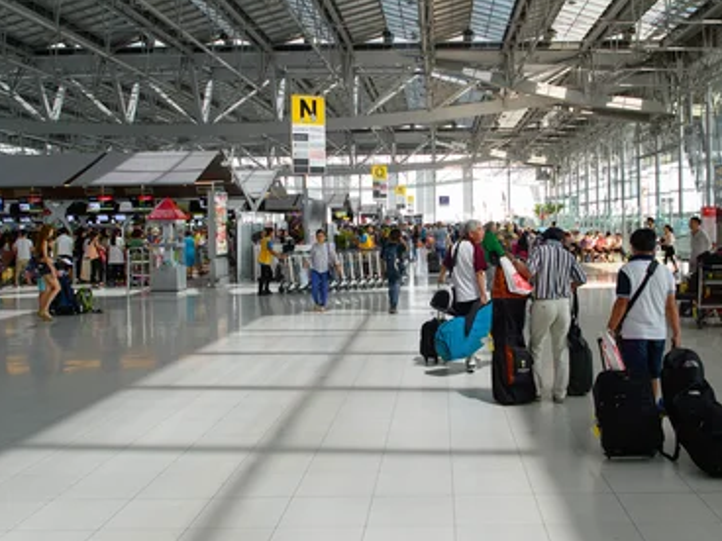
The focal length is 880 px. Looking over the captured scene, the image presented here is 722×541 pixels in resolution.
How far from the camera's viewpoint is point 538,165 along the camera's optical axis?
75.2 metres

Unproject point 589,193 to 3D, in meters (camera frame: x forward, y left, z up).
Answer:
(62.99, -16.62, 5.63)

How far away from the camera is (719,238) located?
62.7 feet

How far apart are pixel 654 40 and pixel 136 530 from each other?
94.8 feet

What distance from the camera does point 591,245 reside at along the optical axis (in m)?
38.9

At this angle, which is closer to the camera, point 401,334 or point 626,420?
point 626,420

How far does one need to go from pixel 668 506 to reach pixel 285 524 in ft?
7.04

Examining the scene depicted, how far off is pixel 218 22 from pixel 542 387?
2410cm

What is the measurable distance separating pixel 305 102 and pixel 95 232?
1283cm

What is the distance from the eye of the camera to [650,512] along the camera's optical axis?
15.9ft

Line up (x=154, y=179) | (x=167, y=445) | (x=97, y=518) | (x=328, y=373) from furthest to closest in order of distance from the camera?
(x=154, y=179) → (x=328, y=373) → (x=167, y=445) → (x=97, y=518)

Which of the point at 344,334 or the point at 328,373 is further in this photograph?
the point at 344,334

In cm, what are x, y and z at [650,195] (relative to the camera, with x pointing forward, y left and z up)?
(4340, -1458, 380)

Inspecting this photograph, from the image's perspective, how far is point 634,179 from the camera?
155 feet

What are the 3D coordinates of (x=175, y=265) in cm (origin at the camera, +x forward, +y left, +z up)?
(2377, 485, 14)

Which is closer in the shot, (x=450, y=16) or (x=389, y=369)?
(x=389, y=369)

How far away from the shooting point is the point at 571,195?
68.1 metres

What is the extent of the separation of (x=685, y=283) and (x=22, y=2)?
21.2 m

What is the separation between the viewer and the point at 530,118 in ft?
177

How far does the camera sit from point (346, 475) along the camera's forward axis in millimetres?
5859

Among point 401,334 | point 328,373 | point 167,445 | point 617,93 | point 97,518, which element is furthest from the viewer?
point 617,93

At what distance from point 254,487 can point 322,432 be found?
1500 millimetres

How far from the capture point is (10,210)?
27427 mm
